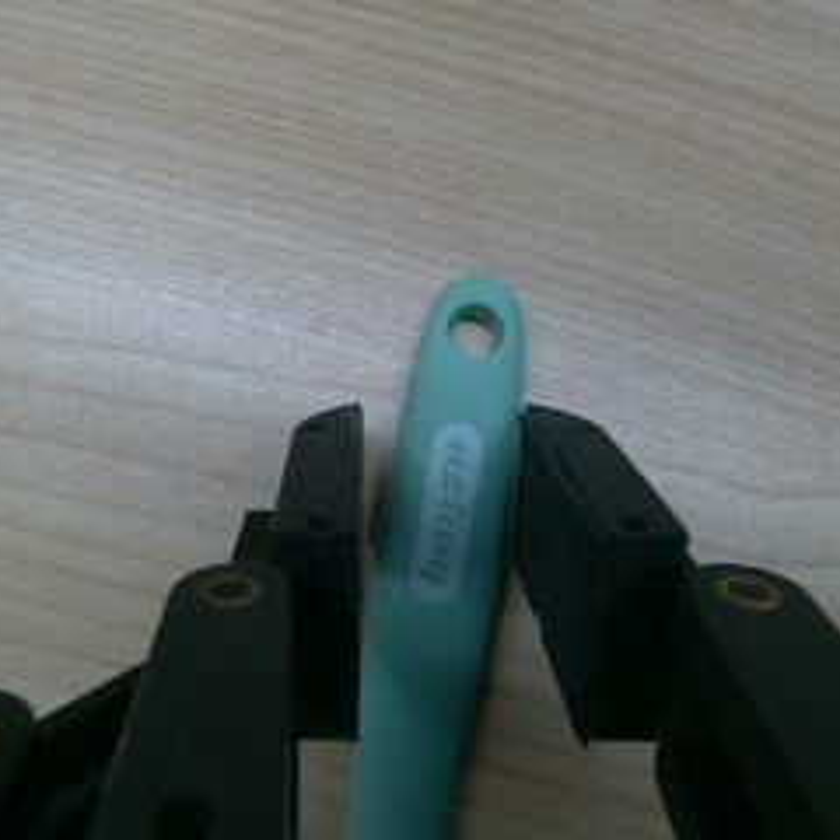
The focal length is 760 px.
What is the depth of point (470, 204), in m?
0.118
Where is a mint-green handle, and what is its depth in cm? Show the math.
Position in the image: (435, 579)
Endpoints: (378, 551), (502, 572)
Size in pixels = sqrt((502 - 378)^2 + (572 - 551)^2) = 126 px
Physical size ≈ 1.5 cm
Depth = focal length * physical size / size in pixels = 760 * 1.5 / 126 = 9.0 cm
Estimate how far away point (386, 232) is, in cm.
11.8
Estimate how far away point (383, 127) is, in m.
0.119
